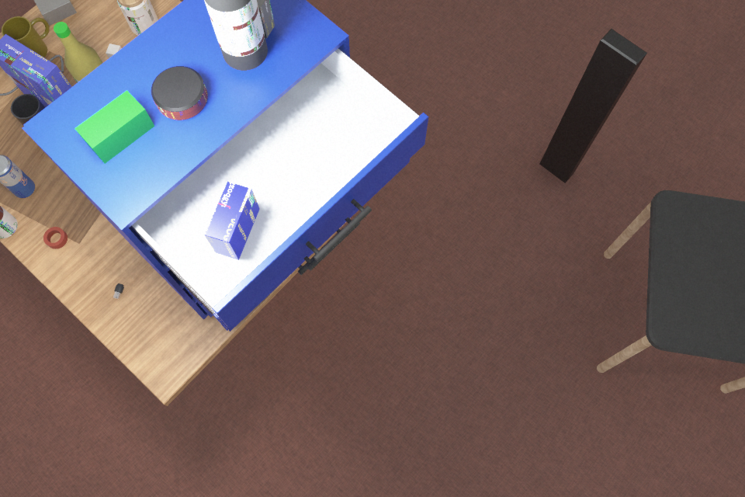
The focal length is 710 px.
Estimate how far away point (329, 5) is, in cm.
267.1
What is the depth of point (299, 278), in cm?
230.7
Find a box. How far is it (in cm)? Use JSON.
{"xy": [32, 71], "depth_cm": 159.8}
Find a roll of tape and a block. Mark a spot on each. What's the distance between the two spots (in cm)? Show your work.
Roll of tape: pixel (51, 233), depth ≈ 168.2 cm
Block: pixel (115, 126), depth ≈ 109.0 cm
Difference across the image ≈ 39.6 cm
Depth difference = 168.2 − 109.0 = 59.2 cm
Total distance = √(difference across the image² + depth difference²) = √(39.6² + 59.2²) = 71.2 cm
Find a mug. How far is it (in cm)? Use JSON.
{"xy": [27, 33], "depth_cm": 176.9}
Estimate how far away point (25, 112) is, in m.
1.751
